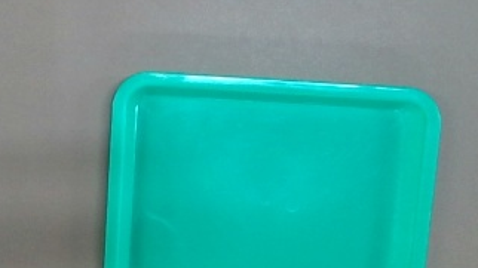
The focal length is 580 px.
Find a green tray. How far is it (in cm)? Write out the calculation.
Pixel: (269, 208)
Edges: (109, 195), (430, 215)
Span in pixels = sqrt((430 - 109)**2 + (215 - 195)**2) = 322 px
True span ~ 33.0 cm
Depth = focal length * true span / span in pixels = 580 * 33.0 / 322 = 59.4 cm
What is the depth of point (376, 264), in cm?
61.6
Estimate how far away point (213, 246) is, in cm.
61.8
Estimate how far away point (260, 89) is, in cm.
58.3
